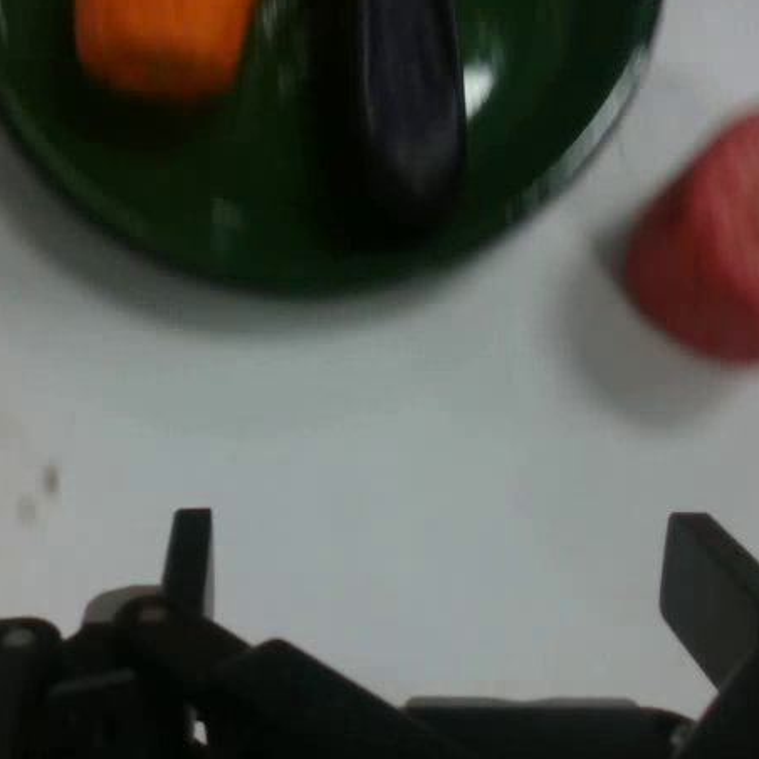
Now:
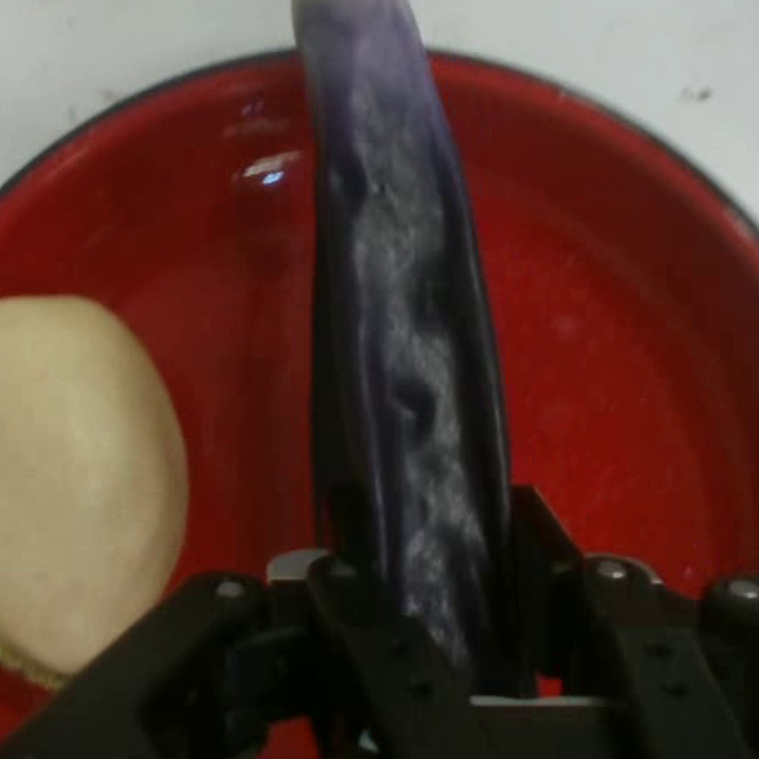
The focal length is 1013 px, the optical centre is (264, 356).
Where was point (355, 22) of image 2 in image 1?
out of view
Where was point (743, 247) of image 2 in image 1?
out of view
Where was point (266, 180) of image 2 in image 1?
out of view
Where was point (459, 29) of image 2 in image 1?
out of view
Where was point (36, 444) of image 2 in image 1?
out of view
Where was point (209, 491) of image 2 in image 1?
out of view
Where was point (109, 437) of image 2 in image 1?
out of view
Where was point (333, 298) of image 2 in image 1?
out of view
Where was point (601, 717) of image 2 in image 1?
on the gripper
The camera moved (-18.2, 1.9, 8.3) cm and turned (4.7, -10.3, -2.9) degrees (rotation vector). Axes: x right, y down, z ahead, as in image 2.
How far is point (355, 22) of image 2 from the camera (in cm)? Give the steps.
In image 1: out of view, so can't triangulate
Depth by eye ≈ 18.1 cm
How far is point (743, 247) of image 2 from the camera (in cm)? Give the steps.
In image 1: out of view, so can't triangulate
Depth by eye ≈ 23.4 cm
